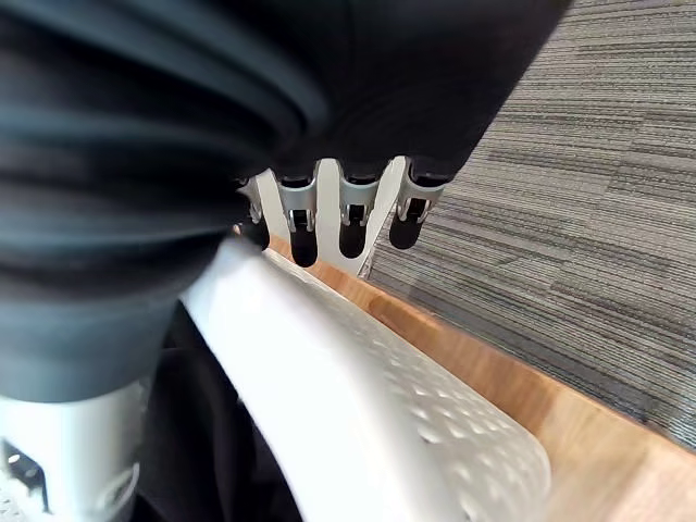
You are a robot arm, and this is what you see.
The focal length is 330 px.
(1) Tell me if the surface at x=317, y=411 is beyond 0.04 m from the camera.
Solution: yes
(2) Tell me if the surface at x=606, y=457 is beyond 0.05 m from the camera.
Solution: yes
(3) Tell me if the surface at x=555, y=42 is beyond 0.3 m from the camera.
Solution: yes
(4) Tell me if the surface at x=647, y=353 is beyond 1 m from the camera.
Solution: no
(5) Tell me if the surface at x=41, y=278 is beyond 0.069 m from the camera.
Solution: no
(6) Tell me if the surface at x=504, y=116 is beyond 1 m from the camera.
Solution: no
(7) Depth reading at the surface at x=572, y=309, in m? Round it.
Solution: 0.49 m
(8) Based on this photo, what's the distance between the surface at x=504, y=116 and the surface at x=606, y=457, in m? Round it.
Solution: 0.68 m
